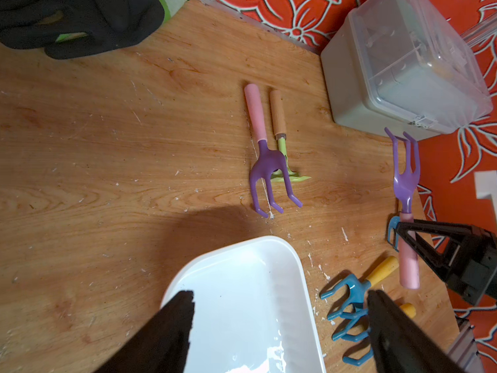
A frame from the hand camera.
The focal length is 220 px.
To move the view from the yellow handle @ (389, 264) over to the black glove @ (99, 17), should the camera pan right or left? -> left
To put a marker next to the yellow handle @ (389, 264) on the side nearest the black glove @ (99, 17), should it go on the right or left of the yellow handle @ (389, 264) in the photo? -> left
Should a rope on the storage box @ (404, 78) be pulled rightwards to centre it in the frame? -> no
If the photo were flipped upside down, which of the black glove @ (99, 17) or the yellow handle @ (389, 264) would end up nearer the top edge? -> the yellow handle
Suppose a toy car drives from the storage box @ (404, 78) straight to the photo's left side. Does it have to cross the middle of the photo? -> yes
